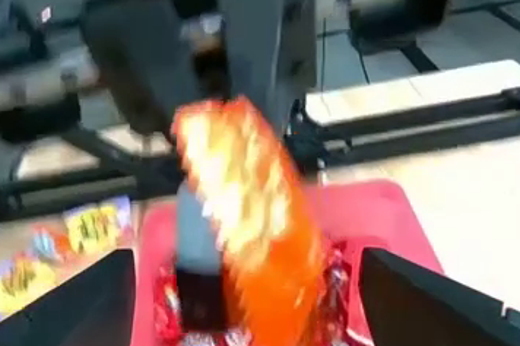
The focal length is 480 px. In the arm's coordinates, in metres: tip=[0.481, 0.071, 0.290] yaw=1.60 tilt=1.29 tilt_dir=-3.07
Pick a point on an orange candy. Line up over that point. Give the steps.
Orange candy: pixel (244, 177)
Where the gripper would land: (255, 266)
Gap right in the picture ~ 0.001 m
Gap up in the picture ~ 0.002 m
Picture right, in the arm's axes = (cos(yaw), sin(yaw)) = (cos(1.60), sin(1.60)) = (-0.029, 1.000)
Picture up, in the arm's axes = (-sin(yaw), cos(yaw)) = (-1.000, -0.029)
Move = gap right * picture right + gap up * picture up = 0.001 * (-0.029, 1.000) + 0.002 * (-1.000, -0.029) = (-0.002, 0.001) m
Target = tip + move = (0.481, 0.071) + (-0.002, 0.001) = (0.479, 0.072) m
Distance to move = sqrt((-0.002)**2 + 0.001**2) = 0.002 m
Lined up to begin with (within 0.02 m)? 0.002 < 0.02, so yes
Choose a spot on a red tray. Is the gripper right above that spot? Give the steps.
Red tray: pixel (364, 213)
Where the gripper would land: (255, 266)
Gap right in the picture ~ 0.110 m
Gap up in the picture ~ 0.291 m
Picture right, in the arm's axes = (cos(yaw), sin(yaw)) = (cos(1.60), sin(1.60)) = (-0.029, 1.000)
Picture up, in the arm's axes = (-sin(yaw), cos(yaw)) = (-1.000, -0.029)
Move = gap right * picture right + gap up * picture up = 0.110 * (-0.029, 1.000) + 0.291 * (-1.000, -0.029) = (-0.294, 0.102) m
Target = tip + move = (0.481, 0.071) + (-0.294, 0.102) = (0.187, 0.173) m
Distance to move = sqrt((-0.294)**2 + 0.102**2) = 0.311 m
Lined up (within 0.02 m)? 0.311 >= 0.02, so no
